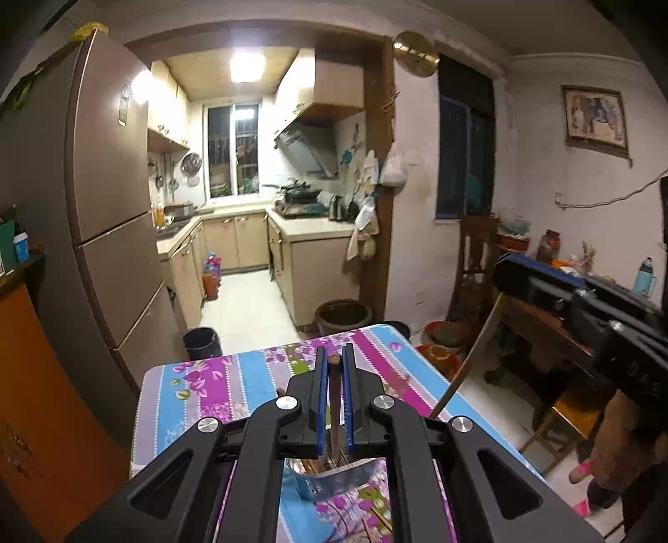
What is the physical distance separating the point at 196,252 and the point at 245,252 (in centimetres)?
81.4

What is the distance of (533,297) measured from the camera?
95mm

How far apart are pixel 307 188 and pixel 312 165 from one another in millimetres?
287

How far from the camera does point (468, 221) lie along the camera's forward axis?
1752 mm

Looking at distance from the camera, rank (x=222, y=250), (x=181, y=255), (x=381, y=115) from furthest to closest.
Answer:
(x=222, y=250) > (x=181, y=255) > (x=381, y=115)

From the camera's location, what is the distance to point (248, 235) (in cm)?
294.9

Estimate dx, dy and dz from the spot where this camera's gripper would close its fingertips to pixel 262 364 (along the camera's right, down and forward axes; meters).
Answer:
(-0.191, 0.182, 0.524)

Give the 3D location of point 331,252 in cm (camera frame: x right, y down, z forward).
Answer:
(-1.3, -22.4, 178.8)

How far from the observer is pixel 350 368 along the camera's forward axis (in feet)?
0.33

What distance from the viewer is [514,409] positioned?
1.18 meters

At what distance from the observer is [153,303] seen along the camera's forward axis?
92.3cm

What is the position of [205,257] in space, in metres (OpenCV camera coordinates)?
(-1.456, -0.309, 2.675)

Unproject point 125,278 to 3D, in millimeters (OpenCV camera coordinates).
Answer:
(-746, -21, 700)

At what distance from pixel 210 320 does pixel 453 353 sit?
81.08 inches

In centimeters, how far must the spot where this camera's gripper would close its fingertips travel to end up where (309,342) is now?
63.7

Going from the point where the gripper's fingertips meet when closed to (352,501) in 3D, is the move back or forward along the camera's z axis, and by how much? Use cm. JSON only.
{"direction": "forward", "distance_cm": 19.8}

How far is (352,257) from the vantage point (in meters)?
1.71

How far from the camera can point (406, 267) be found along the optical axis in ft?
5.59

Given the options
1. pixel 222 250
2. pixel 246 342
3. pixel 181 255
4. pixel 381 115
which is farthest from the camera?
pixel 222 250

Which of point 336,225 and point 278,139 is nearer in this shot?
point 336,225

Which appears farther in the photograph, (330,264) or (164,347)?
(330,264)

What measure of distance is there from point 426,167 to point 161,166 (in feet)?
9.64

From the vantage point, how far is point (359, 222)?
5.281 ft

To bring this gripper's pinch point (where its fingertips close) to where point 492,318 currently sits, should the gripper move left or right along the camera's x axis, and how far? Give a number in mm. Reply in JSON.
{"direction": "right", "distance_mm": 82}

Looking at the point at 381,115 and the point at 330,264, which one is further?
the point at 330,264

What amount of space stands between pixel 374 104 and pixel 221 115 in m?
2.46

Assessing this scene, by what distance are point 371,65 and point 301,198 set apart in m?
1.31
